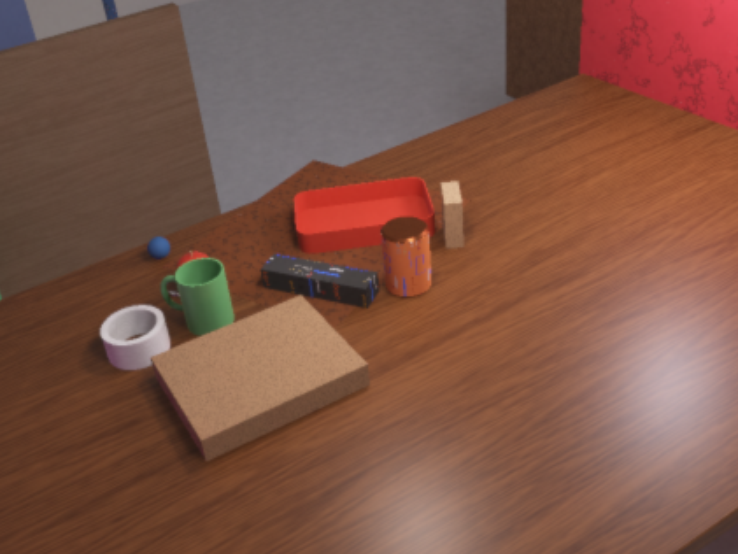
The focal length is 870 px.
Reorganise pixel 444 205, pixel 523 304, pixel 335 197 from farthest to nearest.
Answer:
pixel 335 197, pixel 444 205, pixel 523 304

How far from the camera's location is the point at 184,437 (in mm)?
1167

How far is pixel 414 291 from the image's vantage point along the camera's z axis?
1371mm

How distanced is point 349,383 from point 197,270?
0.33m

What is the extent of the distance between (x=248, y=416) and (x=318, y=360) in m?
0.14

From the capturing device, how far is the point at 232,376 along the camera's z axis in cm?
120.1

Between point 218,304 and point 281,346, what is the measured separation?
0.14m

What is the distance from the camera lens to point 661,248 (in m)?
1.43

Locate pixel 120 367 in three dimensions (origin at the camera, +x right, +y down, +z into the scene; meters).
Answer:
(-0.374, 0.136, 1.293)

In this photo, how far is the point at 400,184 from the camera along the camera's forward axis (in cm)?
161.8

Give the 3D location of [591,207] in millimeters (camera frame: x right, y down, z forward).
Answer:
(390, -122, 1551)

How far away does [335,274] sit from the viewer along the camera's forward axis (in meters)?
1.38

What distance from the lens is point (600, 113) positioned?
1.85m

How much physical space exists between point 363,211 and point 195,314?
420 mm

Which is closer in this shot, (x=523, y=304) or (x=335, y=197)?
(x=523, y=304)

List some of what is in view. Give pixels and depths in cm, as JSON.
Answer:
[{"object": "tray", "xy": [358, 213], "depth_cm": 159.8}, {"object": "mug", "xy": [202, 300], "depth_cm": 130.3}, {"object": "box", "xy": [321, 281], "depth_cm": 137.1}]

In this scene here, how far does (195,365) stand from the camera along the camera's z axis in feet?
4.02

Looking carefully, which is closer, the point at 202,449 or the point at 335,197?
the point at 202,449
